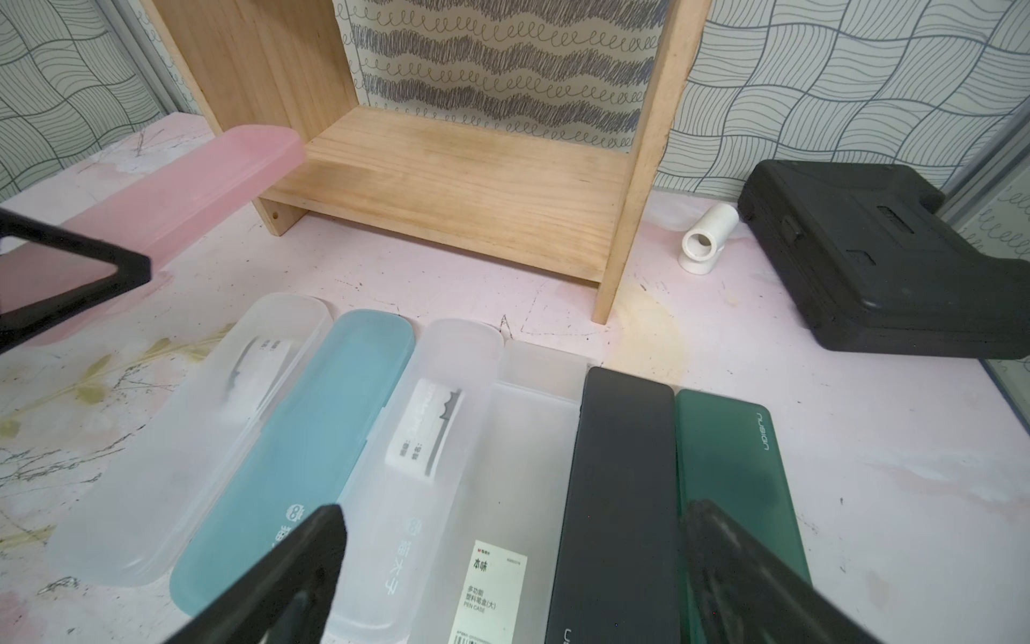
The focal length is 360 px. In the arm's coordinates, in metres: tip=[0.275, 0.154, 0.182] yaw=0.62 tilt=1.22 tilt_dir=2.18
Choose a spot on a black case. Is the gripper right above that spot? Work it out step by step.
Black case: at (617, 474)
Where the gripper would land: (504, 606)
Offset right in the image ≈ 0.074 m
Offset up in the image ≈ 0.068 m
Image right, in the arm's axes = (cos(yaw), sin(yaw)) = (cos(0.62), sin(0.62)) = (0.814, 0.581)
Image up, in the arm's axes = (-sin(yaw), cos(yaw)) = (-0.581, 0.814)
Move = offset right × image right + offset up × image up = 0.074 × (0.814, 0.581) + 0.068 × (-0.581, 0.814) = (0.021, 0.098) m
New position = tip + move = (0.275, 0.154) + (0.021, 0.098) = (0.296, 0.252) m
Length of the move = √(0.021² + 0.098²) = 0.100 m
Lined up (within 0.02 m)? 0.100 ≥ 0.02, so no
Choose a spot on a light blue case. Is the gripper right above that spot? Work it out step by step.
Light blue case: at (311, 434)
Where the gripper would land: (504, 606)
Offset right in the image ≈ -0.146 m
Offset up in the image ≈ 0.095 m
Image right, in the arm's axes = (cos(yaw), sin(yaw)) = (cos(0.62), sin(0.62)) = (0.814, 0.581)
Image up, in the arm's axes = (-sin(yaw), cos(yaw)) = (-0.581, 0.814)
Move = offset right × image right + offset up × image up = -0.146 × (0.814, 0.581) + 0.095 × (-0.581, 0.814) = (-0.174, -0.007) m
New position = tip + move = (0.275, 0.154) + (-0.174, -0.007) = (0.101, 0.147) m
Length of the move = √((-0.174)² + (-0.007)²) = 0.174 m
Lined up (within 0.02 m)? 0.174 ≥ 0.02, so no
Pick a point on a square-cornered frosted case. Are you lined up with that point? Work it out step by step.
Square-cornered frosted case: at (517, 434)
Where the gripper would land: (504, 606)
Offset right in the image ≈ 0.008 m
Offset up in the image ≈ 0.097 m
Image right, in the arm's axes = (cos(yaw), sin(yaw)) = (cos(0.62), sin(0.62)) = (0.814, 0.581)
Image up, in the arm's axes = (-sin(yaw), cos(yaw)) = (-0.581, 0.814)
Move = offset right × image right + offset up × image up = 0.008 × (0.814, 0.581) + 0.097 × (-0.581, 0.814) = (-0.050, 0.084) m
New position = tip + move = (0.275, 0.154) + (-0.050, 0.084) = (0.225, 0.238) m
Length of the move = √((-0.050)² + 0.084²) = 0.098 m
Lined up (within 0.02 m)? 0.098 ≥ 0.02, so no
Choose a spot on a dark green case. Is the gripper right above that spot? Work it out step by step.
Dark green case: at (725, 447)
Where the gripper would land: (504, 606)
Offset right in the image ≈ 0.156 m
Offset up in the image ≈ 0.088 m
Image right, in the arm's axes = (cos(yaw), sin(yaw)) = (cos(0.62), sin(0.62)) = (0.814, 0.581)
Image up, in the arm's axes = (-sin(yaw), cos(yaw)) = (-0.581, 0.814)
Move = offset right × image right + offset up × image up = 0.156 × (0.814, 0.581) + 0.088 × (-0.581, 0.814) = (0.076, 0.162) m
New position = tip + move = (0.275, 0.154) + (0.076, 0.162) = (0.351, 0.316) m
Length of the move = √(0.076² + 0.162²) = 0.179 m
Lined up (within 0.02 m)? 0.179 ≥ 0.02, so no
